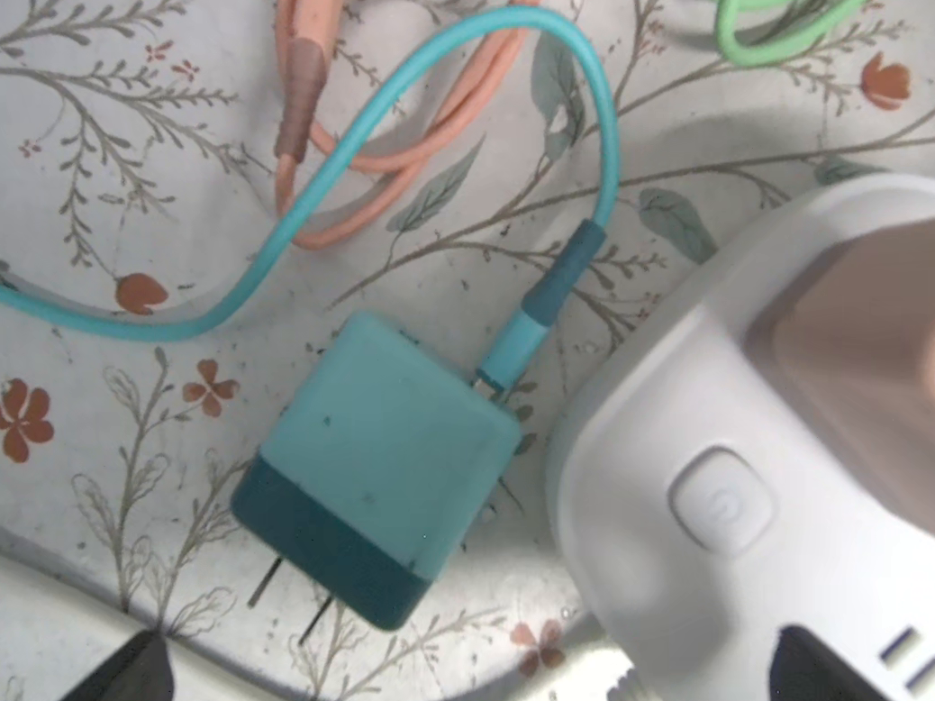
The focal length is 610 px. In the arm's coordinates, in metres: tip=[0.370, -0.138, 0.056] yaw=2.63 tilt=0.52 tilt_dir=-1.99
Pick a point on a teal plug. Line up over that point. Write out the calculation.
Teal plug: pixel (386, 455)
Going straight down, the gripper lands at: (472, 566)
Gap right in the picture ≈ -0.015 m
Gap up in the picture ≈ 0.028 m
Picture right, in the arm's axes = (cos(yaw), sin(yaw)) = (cos(2.63), sin(2.63)) = (-0.872, 0.490)
Picture up, in the arm's axes = (-sin(yaw), cos(yaw)) = (-0.490, -0.872)
Move = gap right · picture right + gap up · picture up = -0.015 · (-0.872, 0.490) + 0.028 · (-0.490, -0.872) = (-0.001, -0.032) m
Goal = tip + move = (0.370, -0.138) + (-0.001, -0.032) = (0.369, -0.170) m
Distance to move = √((-0.001)² + (-0.032)²) = 0.032 m
Lined up before moving (within 0.02 m)? 0.032 ≥ 0.02, so no
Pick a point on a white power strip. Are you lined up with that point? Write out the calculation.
White power strip: pixel (722, 537)
Going straight down, the gripper lands at: (472, 566)
Gap right in the picture ≈ 0.045 m
Gap up in the picture ≈ 0.016 m
Picture right, in the arm's axes = (cos(yaw), sin(yaw)) = (cos(2.63), sin(2.63)) = (-0.872, 0.490)
Picture up, in the arm's axes = (-sin(yaw), cos(yaw)) = (-0.490, -0.872)
Move = gap right · picture right + gap up · picture up = 0.045 · (-0.872, 0.490) + 0.016 · (-0.490, -0.872) = (-0.047, 0.008) m
Goal = tip + move = (0.370, -0.138) + (-0.047, 0.008) = (0.323, -0.130) m
Distance to move = √((-0.047)² + 0.008²) = 0.048 m
Lined up (within 0.02 m)? 0.048 ≥ 0.02, so no
